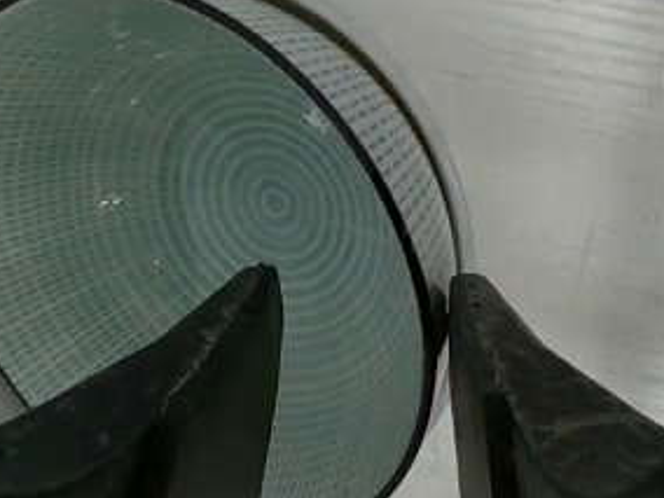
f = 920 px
Question: Distance from camera: which is greater, the spot at (473, 365) or the spot at (588, 146)?
(A) the spot at (473, 365) (B) the spot at (588, 146)
Answer: B

Question: How far does the spot at (127, 417) lie from the point of view of this shot?
(A) 8.9 cm (B) 1.9 cm (C) 4.1 cm
Answer: A

Question: Work out how much farther the spot at (618, 239) lies from the camera than the spot at (75, 246) does.
(A) 8.9 cm (B) 4.1 cm
Answer: B

Question: What's the distance from my viewpoint to the spot at (653, 415)?
(A) 24.1 cm (B) 45.1 cm (C) 12.9 cm
Answer: A

Question: From the camera, how far is the spot at (19, 162)?
(A) 17.9 cm (B) 11.3 cm
Answer: A

